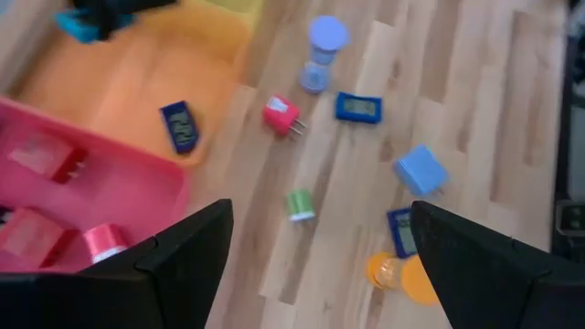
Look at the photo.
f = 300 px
Operator: Seen in the photo, is the pink block at (281, 116) positioned left or right of the lavender block at (420, 171)?
Robot: Left
Operator: For the lavender block at (420, 171), the stationary target, which direction must the green roll be moved horizontally in the image?
Robot: Right
Operator: Looking at this photo, which direction (right or left) should the gripper shift to avoid the blue rectangle?
Robot: Left
Operator: From the pink block at (281, 116), which vertical direction in the image leads to the green roll? Say up or down.
Robot: Down
Operator: quick one: in the image, would the pink block at (281, 116) go down or up to get to the lavender block at (420, 171)?
Robot: Down
Operator: To head to the green roll, should the blue rectangle move down or up in the image?
Robot: Down
